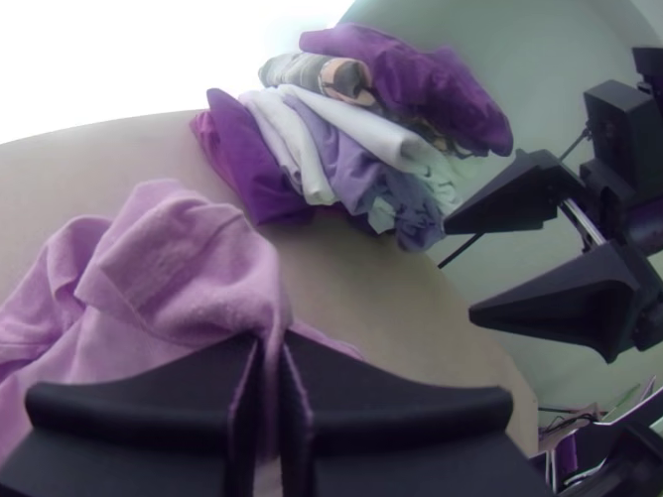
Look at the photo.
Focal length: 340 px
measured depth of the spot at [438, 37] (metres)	1.32
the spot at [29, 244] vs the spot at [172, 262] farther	spot at [29, 244]
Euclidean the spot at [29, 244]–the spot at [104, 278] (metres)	0.13
